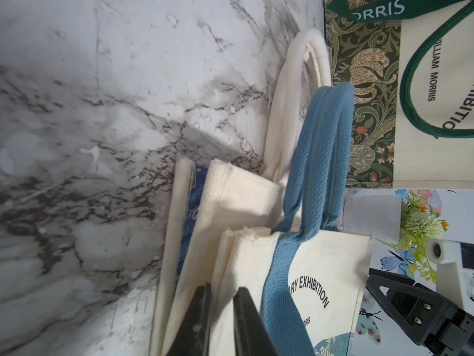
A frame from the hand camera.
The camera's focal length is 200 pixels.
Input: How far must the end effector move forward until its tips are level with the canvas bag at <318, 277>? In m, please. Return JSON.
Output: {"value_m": 0.07}
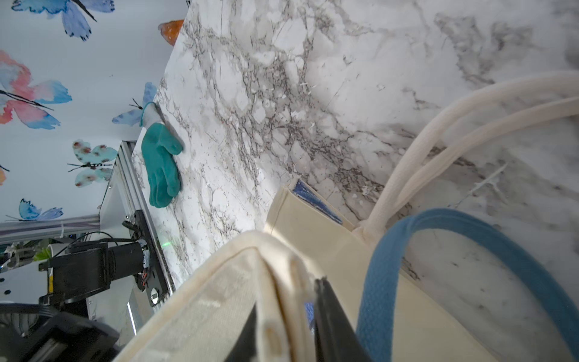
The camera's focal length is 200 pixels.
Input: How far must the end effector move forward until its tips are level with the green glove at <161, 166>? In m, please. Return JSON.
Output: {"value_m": 0.31}
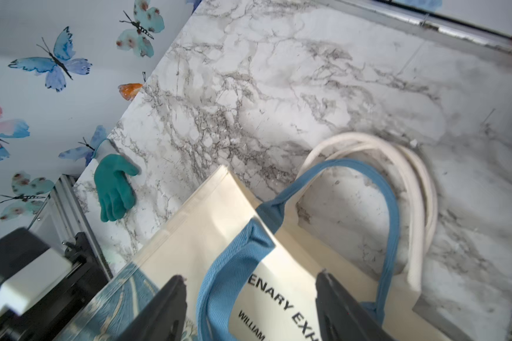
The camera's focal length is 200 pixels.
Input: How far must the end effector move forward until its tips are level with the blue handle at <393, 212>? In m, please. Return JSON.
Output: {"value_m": 0.16}
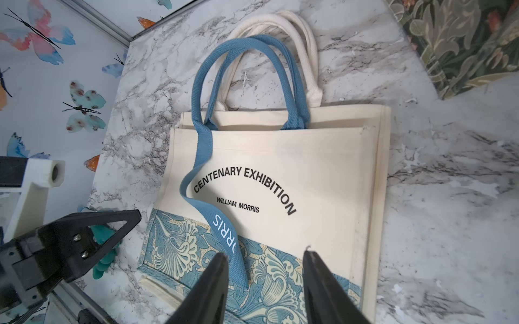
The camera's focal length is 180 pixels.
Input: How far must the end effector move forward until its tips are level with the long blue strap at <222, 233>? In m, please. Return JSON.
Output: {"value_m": 0.13}
